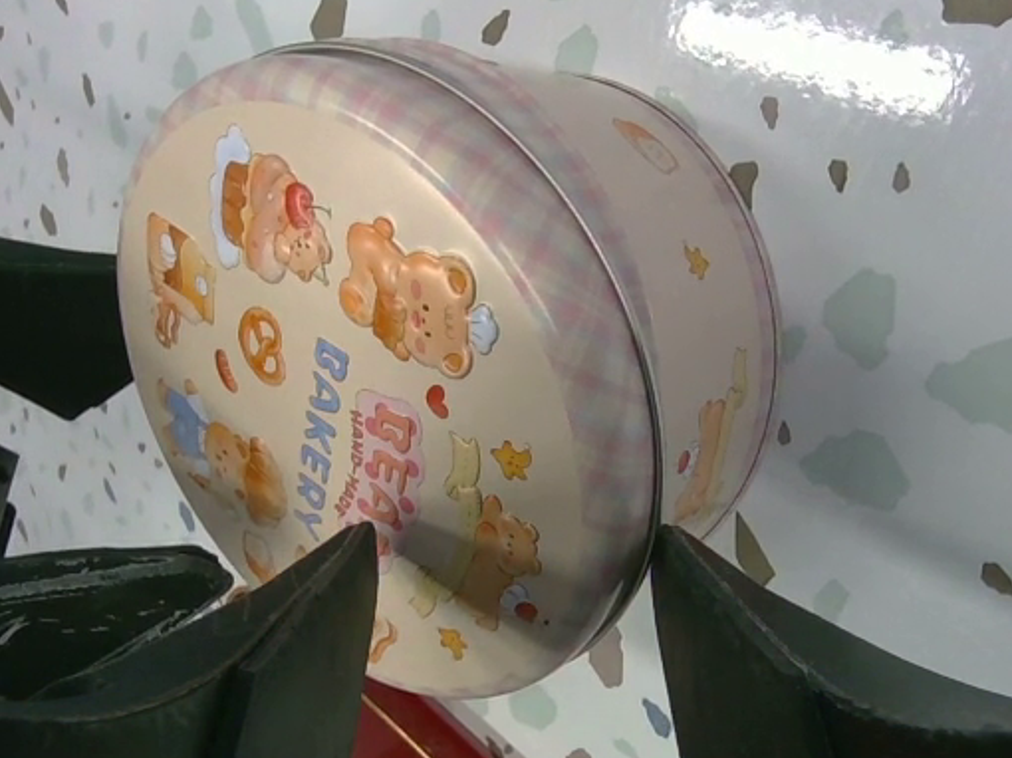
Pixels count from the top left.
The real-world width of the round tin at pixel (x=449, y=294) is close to 14.3 cm.
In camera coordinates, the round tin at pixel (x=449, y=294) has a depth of 12.0 cm.
